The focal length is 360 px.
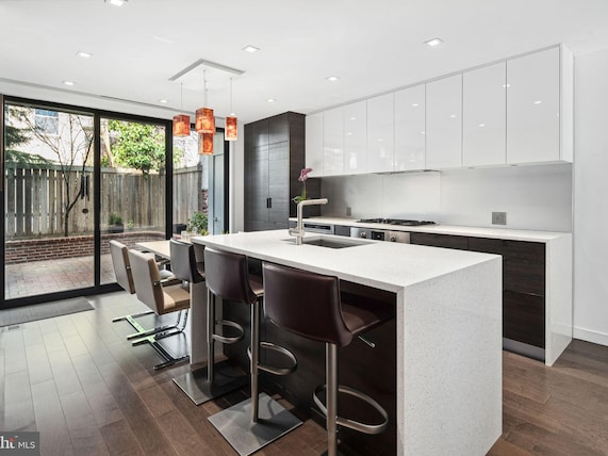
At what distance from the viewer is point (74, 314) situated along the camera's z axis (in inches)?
155

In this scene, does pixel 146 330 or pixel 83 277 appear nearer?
pixel 146 330

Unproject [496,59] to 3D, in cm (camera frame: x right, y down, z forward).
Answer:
(171, -150, 321)

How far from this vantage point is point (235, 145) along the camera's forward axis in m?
6.00

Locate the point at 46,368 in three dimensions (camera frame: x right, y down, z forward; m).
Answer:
(-1.90, 1.03, 2.70)

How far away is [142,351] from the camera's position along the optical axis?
3.02 m

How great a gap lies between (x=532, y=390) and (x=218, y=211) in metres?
4.89

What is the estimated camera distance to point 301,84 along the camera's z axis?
3994mm

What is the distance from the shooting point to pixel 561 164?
3241mm

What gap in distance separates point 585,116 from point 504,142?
2.19ft

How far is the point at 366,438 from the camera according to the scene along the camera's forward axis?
1.76 meters

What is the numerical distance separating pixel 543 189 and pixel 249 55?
2968mm

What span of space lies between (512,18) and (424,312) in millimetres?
2311

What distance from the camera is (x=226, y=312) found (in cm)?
285

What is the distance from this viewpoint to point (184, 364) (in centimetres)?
277

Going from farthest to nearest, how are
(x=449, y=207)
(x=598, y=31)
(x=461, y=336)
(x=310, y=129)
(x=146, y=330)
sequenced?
1. (x=310, y=129)
2. (x=449, y=207)
3. (x=146, y=330)
4. (x=598, y=31)
5. (x=461, y=336)

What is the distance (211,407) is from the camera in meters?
2.20

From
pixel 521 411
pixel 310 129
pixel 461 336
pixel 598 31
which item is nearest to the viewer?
pixel 461 336

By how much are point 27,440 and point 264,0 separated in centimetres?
266

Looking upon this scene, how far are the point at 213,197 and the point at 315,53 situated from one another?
3525mm

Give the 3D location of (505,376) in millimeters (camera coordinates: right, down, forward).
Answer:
(1448, 1068, 2605)

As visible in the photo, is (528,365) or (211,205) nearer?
(528,365)

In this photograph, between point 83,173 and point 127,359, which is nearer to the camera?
point 127,359
